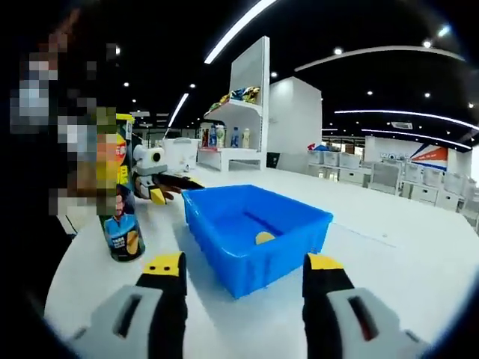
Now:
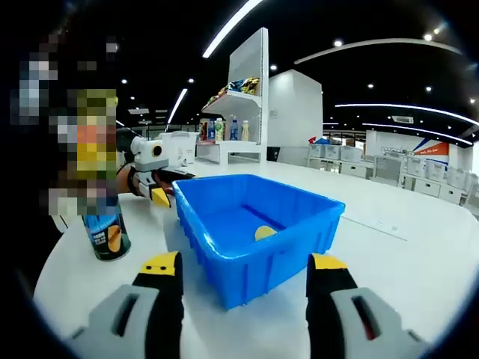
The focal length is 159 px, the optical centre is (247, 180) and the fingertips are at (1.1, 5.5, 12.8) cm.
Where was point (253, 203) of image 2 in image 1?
[254, 210]
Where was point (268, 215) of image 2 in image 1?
[267, 222]
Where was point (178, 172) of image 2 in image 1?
[177, 176]
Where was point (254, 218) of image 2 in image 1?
[255, 224]
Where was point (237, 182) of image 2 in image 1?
[239, 192]
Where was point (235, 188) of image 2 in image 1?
[238, 197]
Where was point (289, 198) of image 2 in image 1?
[285, 207]
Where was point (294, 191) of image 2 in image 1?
[290, 202]
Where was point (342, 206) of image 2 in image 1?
[330, 216]
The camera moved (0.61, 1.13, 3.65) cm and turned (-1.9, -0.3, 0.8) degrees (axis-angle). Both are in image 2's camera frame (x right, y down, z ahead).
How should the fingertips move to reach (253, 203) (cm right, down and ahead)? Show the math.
In image 1: (254, 210)
Lens distortion: small
With the camera's turn undone = (254, 210) rotated by (1.9, 0.3, -0.8) degrees = (255, 204)
Disparity in x = 255 - 253 = 2 px, too small to triangulate
Depth ~ 32.9 cm
Right of the camera ~ 1.1 cm
Down from the camera ~ 4.6 cm
From the fingertips = (right, down, depth) - fingertips = (1.1, 4.6, 32.9) - (1.1, 5.5, 12.8) = (0.0, -0.9, 20.1) cm
Between the fingers? no
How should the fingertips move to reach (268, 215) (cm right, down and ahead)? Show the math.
In image 1: (267, 222)
Lens distortion: small
With the camera's turn undone = (267, 222) rotated by (1.9, 0.3, -0.8) degrees = (268, 216)
Disparity in y = 216 - 215 = 1 px, too small to triangulate
Depth ~ 29.2 cm
Right of the camera ~ 3.8 cm
Down from the camera ~ 6.6 cm
From the fingertips = (right, down, depth) - fingertips = (3.8, 6.6, 29.2) - (1.1, 5.5, 12.8) = (2.7, 1.1, 16.4) cm
Between the fingers? no
